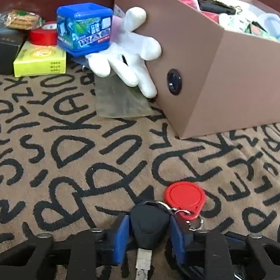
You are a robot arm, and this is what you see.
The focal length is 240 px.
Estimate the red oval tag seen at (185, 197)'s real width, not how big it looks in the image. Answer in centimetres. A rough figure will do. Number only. 3
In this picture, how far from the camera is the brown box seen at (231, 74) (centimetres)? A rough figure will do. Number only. 18
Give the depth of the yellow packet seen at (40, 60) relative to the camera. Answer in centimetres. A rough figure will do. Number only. 25
